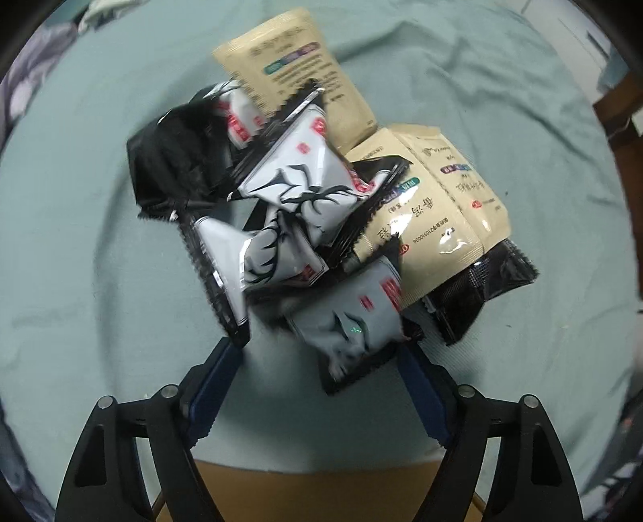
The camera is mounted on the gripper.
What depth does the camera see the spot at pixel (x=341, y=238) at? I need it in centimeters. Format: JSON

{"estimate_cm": 9.2}

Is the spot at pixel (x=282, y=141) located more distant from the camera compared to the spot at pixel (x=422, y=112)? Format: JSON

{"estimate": false}

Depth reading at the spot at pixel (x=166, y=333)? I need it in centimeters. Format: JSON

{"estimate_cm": 10.5}

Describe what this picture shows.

A two-fingered black gripper is held over a small pile of black-and-white and beige packets on a pale green cloth.

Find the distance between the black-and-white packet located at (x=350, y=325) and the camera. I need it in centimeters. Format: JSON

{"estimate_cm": 8.3}

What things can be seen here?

Black-and-white packets, beige packets, pale green cloth, black gripper fingers

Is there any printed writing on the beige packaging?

Yes, the beige packaging has printed writing on it.

